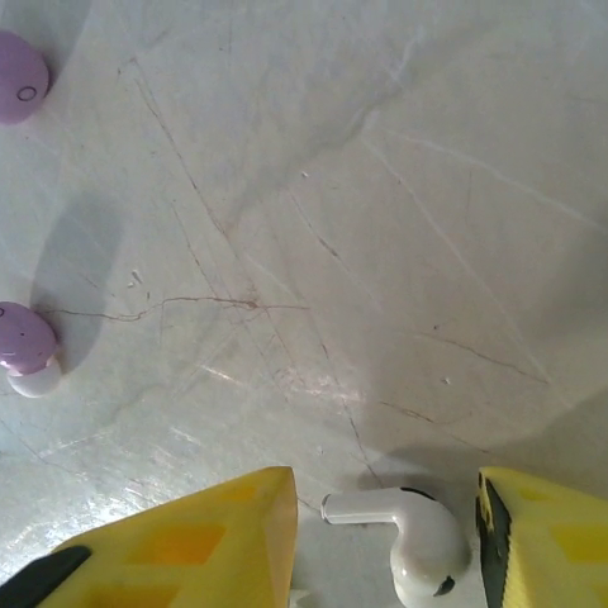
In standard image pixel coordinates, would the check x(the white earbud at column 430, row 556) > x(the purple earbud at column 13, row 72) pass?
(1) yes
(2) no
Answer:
1
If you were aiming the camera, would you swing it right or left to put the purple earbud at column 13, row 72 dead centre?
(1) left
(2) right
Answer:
1
